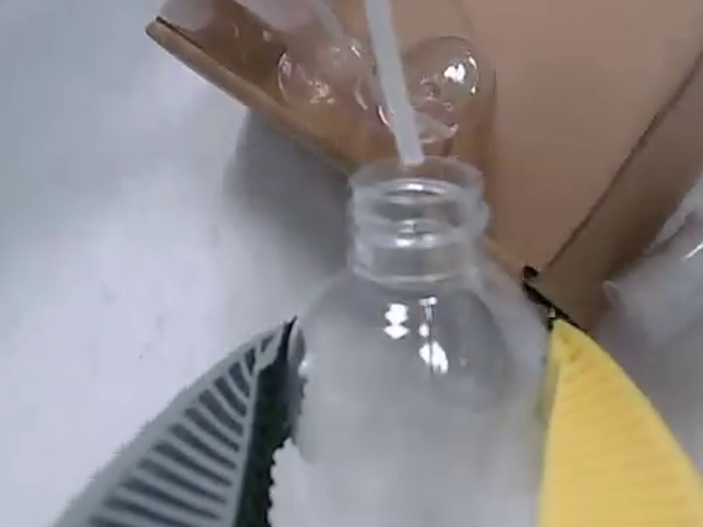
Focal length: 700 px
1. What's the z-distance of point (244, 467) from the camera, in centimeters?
9.7 centimeters
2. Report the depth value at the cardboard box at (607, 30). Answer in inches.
8.1 inches
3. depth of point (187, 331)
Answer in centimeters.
25.6 centimeters
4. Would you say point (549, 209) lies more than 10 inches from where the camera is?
no
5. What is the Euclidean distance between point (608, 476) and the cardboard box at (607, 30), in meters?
0.158 meters
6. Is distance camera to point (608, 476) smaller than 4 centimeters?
no
